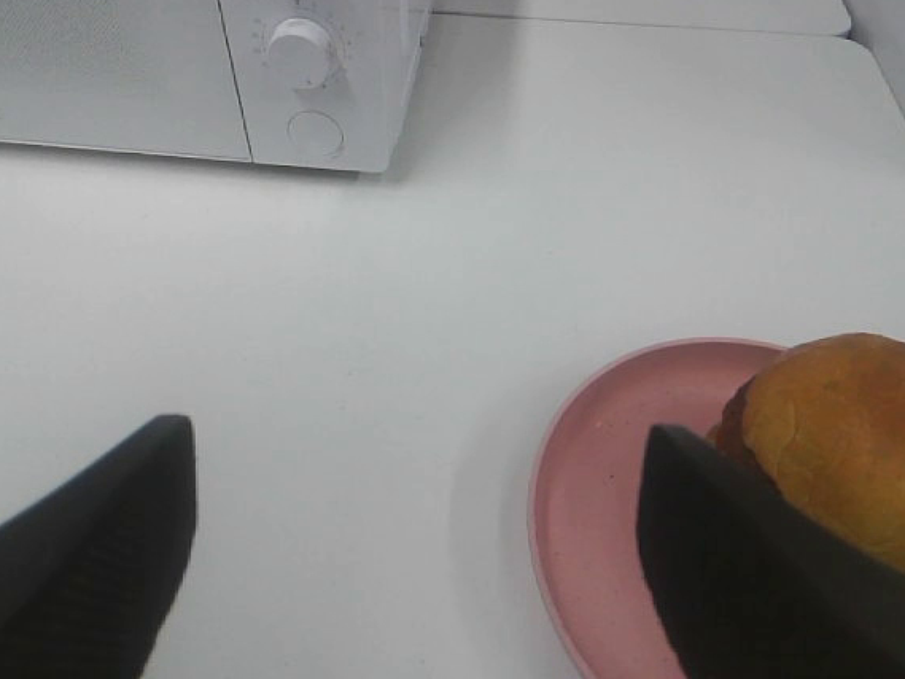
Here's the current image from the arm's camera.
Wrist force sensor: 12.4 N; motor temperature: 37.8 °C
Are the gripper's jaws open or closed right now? They are open.
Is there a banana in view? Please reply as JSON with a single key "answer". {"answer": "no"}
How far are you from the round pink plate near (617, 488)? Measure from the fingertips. The Euclidean distance from the gripper fingertips to the round pink plate near (617, 488) is 0.271 metres.
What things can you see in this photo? There is a pink plate with a burger on it, a silver appliance with a round knob, a white tabletop and two dark gripper fingers.
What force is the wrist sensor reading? The wrist force sensor is reading 12.4 N.
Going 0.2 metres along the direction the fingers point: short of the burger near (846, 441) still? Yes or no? no
